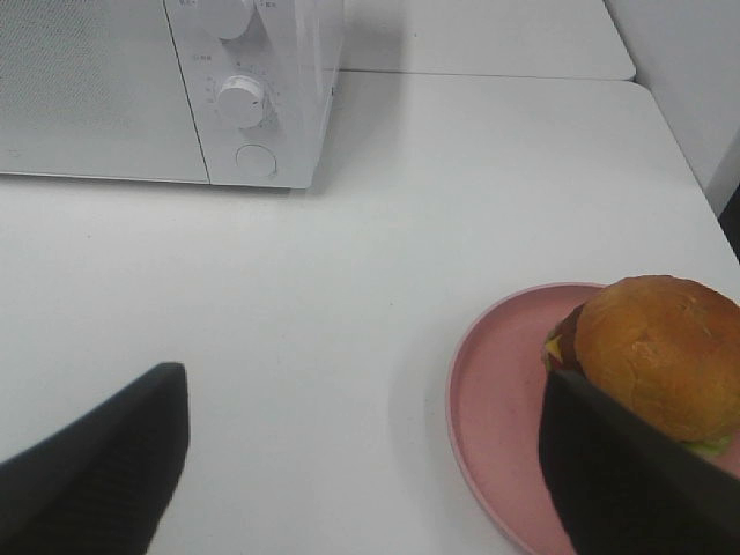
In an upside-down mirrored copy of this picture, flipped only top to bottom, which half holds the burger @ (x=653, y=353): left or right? Right
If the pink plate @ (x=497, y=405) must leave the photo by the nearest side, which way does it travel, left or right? Right
